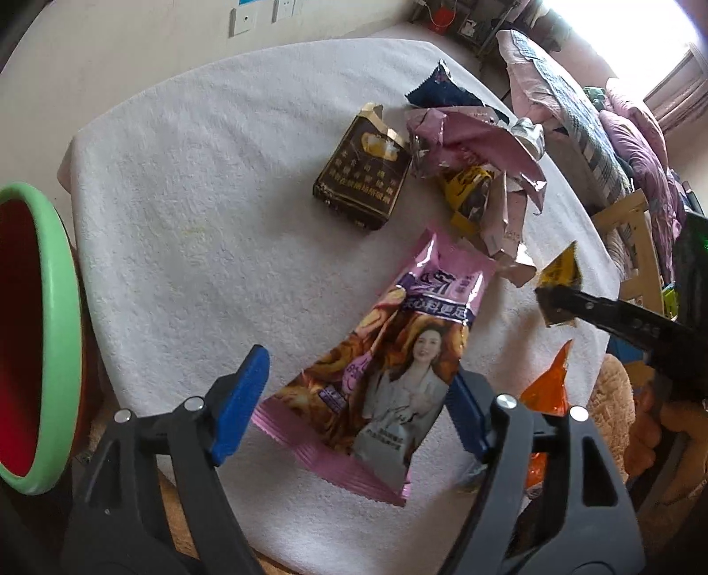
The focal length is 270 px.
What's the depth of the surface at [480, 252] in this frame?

About 16.7cm.

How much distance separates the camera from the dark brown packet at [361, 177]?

It's roughly 16.1cm from the lens.

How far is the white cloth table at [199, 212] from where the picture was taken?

The camera is 14.6cm from the white cloth table at [199, 212].

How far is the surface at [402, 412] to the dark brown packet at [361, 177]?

I'd say 13.3cm.

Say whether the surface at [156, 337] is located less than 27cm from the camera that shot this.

yep

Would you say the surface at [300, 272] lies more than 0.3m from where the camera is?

nope

